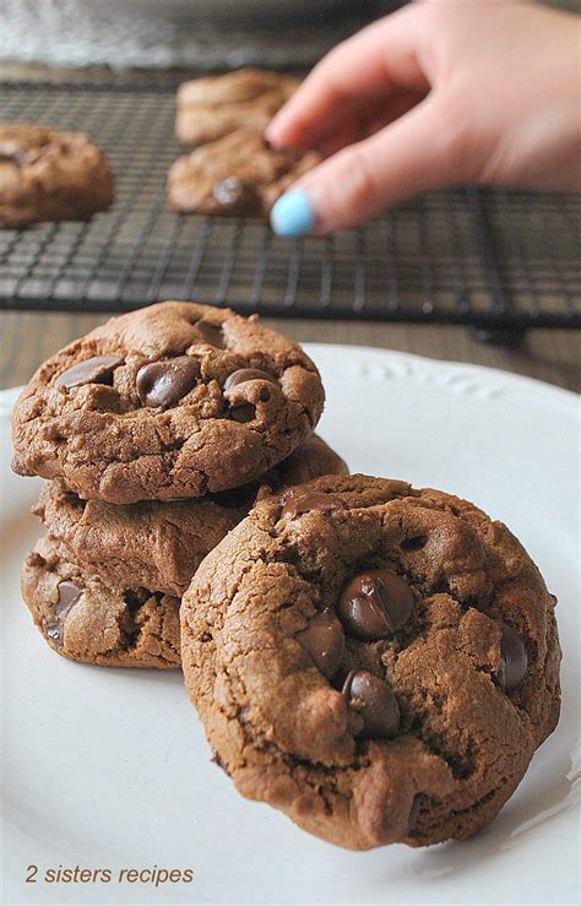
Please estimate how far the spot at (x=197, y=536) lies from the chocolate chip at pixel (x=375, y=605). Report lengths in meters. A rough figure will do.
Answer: 0.05 meters.
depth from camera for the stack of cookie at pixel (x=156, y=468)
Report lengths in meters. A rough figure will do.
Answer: 0.30 meters.
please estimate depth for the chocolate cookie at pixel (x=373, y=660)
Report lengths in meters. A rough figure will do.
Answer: 0.28 meters.
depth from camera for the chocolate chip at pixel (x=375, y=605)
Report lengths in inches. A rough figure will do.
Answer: 11 inches.
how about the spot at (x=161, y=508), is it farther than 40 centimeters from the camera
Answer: No.
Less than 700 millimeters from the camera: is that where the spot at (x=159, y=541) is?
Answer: Yes.
